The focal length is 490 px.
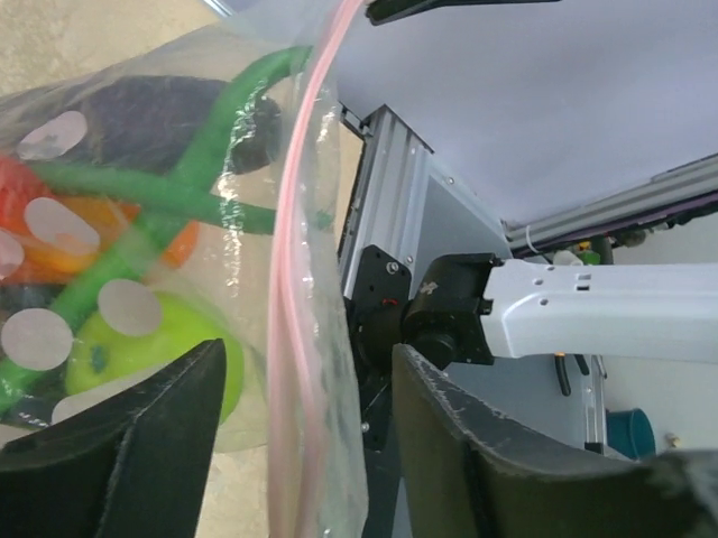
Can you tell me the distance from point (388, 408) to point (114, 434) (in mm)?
420

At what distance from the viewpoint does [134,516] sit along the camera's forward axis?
7.8 cm

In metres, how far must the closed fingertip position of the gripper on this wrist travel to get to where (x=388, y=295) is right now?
0.374

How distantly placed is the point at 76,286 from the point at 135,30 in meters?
0.319

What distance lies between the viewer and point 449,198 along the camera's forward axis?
2.160 ft

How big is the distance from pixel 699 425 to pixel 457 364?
2645mm

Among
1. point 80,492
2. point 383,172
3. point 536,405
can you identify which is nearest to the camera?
point 80,492

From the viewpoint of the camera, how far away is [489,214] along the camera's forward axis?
2.383ft

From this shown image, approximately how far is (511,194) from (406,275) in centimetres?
25.2

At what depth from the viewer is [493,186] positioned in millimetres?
698

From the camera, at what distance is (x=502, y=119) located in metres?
0.594

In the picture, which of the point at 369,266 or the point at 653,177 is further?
the point at 653,177

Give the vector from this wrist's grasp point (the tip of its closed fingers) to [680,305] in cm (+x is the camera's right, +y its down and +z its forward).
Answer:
(21.3, -0.3, 15.8)

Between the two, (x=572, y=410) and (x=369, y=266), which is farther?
(x=572, y=410)

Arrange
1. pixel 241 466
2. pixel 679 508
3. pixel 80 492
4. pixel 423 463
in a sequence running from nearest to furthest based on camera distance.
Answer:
1. pixel 679 508
2. pixel 80 492
3. pixel 423 463
4. pixel 241 466

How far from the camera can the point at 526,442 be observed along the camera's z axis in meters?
0.076

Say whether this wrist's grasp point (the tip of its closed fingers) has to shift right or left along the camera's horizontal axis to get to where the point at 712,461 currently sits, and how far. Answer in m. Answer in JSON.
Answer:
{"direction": "right", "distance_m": 0.040}

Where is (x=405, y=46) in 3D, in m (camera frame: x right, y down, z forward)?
(0.050, -0.243, 0.530)

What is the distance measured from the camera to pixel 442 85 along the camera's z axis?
566 mm

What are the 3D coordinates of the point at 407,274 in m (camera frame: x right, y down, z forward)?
(0.054, 0.006, 0.549)

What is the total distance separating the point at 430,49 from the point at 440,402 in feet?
1.678

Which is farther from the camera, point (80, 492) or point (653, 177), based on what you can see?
point (653, 177)

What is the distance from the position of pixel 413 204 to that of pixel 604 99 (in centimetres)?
23.6

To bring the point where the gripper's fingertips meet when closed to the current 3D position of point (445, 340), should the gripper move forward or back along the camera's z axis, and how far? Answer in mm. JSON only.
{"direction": "forward", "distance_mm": 230}

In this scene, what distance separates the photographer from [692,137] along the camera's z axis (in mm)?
565

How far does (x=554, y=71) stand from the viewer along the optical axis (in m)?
0.524

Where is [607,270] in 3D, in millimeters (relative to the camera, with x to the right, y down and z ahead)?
(174, 1, 349)
